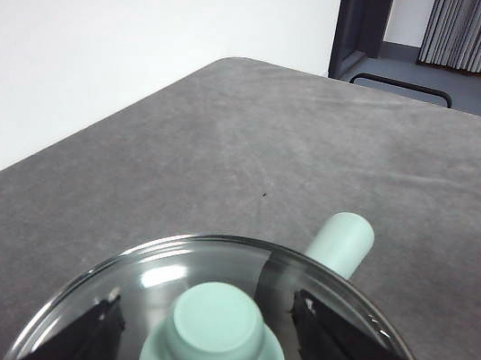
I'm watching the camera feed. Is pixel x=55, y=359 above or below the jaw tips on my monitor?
below
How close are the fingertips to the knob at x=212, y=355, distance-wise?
15 mm
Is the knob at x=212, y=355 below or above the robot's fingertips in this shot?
below
